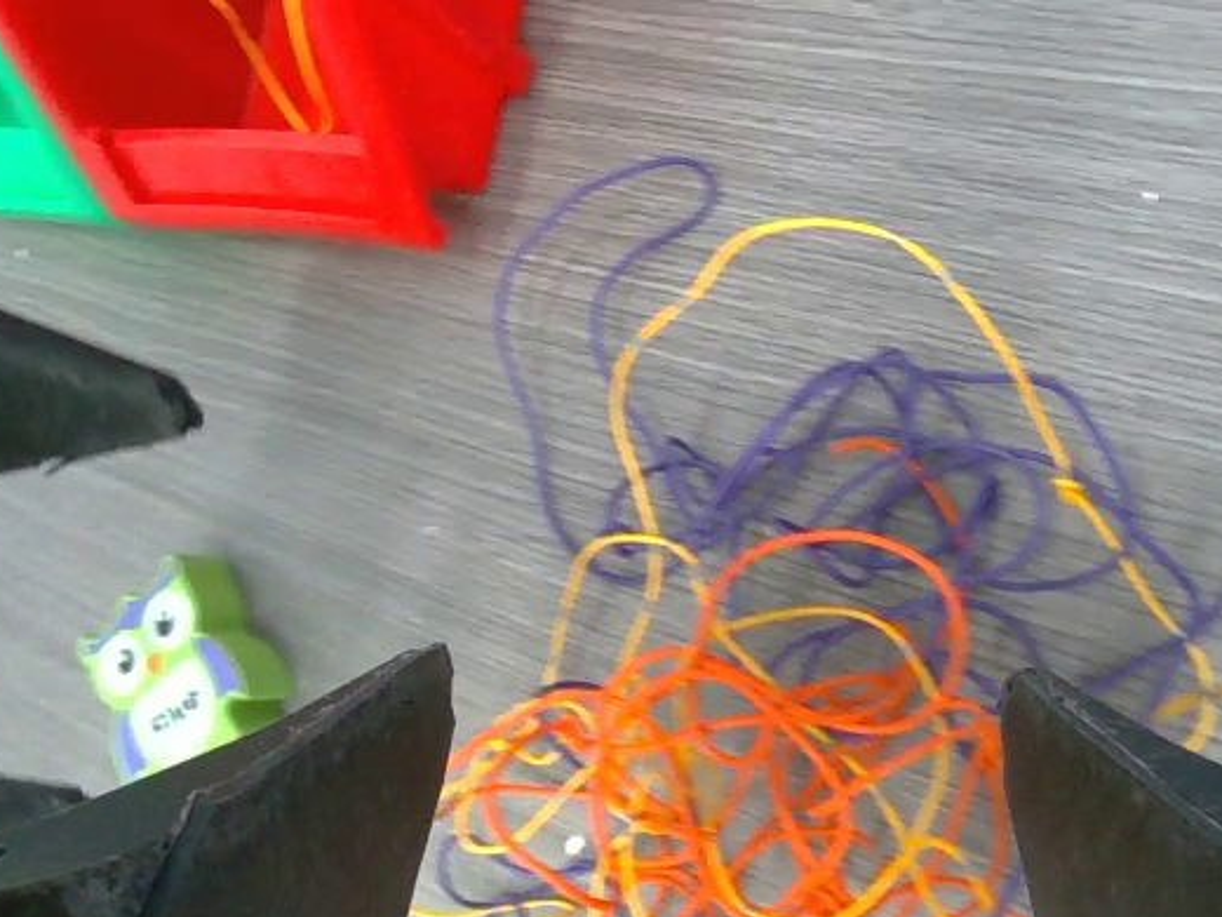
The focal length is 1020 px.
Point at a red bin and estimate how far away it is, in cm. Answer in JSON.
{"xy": [351, 83], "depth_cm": 22.9}
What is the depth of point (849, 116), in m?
0.248
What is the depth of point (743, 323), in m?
0.254
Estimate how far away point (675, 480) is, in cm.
25.7
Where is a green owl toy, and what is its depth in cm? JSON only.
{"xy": [191, 680], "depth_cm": 28.9}
